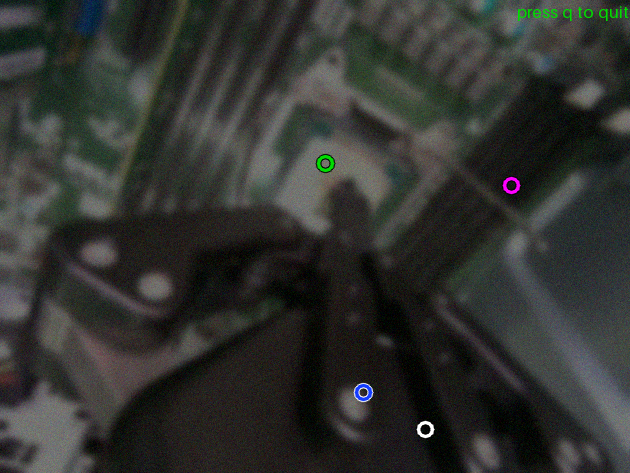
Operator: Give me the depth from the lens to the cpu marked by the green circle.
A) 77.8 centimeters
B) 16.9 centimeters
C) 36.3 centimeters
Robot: B)
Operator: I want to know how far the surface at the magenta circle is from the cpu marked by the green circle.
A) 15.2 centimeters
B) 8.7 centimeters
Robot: B)
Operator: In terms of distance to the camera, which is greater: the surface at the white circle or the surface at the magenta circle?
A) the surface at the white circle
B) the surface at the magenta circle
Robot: B)
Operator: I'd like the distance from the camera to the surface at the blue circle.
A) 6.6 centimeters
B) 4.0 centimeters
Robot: A)
